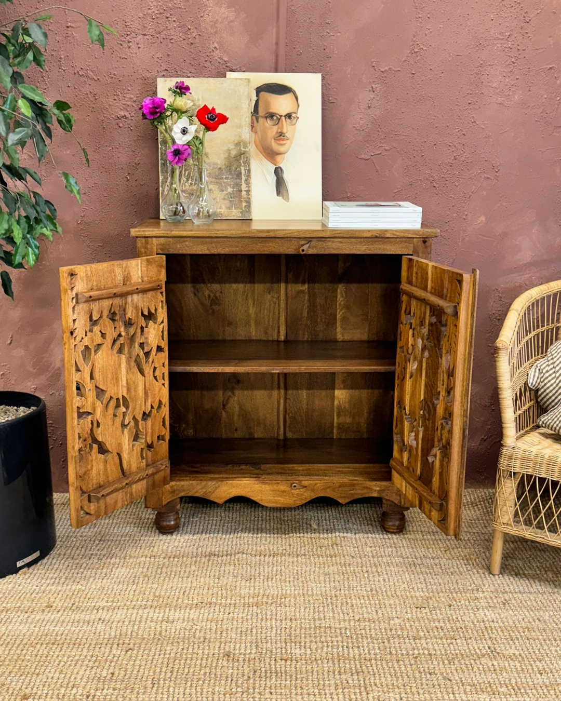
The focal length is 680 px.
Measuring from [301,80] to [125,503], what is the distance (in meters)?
1.52

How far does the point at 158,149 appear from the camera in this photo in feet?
7.69

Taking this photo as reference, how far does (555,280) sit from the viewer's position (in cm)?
258

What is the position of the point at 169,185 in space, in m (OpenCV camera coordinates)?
(-0.38, -0.56, 2.30)

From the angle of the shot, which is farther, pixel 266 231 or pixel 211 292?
pixel 211 292

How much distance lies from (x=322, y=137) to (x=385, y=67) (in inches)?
12.4

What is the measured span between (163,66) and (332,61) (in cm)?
58

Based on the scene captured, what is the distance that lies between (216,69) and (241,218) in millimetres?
516

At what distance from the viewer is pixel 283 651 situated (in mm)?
1724

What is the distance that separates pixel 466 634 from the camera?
1802mm

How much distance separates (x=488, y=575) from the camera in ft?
6.82

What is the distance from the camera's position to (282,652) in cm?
172

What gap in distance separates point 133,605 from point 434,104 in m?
1.91

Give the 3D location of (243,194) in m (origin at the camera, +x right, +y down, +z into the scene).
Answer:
(-0.13, -0.54, 2.35)

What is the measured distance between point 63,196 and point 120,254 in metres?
0.28

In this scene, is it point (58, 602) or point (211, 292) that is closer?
point (58, 602)

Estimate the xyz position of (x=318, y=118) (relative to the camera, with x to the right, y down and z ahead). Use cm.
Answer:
(13, -80, 235)

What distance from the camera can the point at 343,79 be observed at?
2.36m

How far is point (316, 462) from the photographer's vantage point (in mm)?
2387

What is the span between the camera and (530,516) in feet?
7.98
